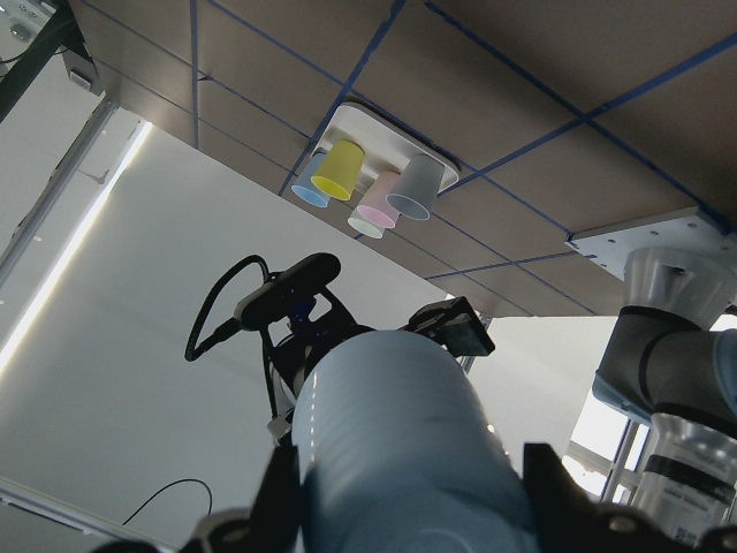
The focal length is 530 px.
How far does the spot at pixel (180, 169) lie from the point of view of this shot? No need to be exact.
~88 inches
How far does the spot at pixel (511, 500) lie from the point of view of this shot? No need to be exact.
~5 inches
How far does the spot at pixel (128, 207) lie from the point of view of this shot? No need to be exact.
~86 inches
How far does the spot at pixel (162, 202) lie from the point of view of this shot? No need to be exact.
~88 inches
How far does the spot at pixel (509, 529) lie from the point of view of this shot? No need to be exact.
~5 inches
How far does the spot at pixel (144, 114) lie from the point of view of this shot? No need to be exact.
~52 inches
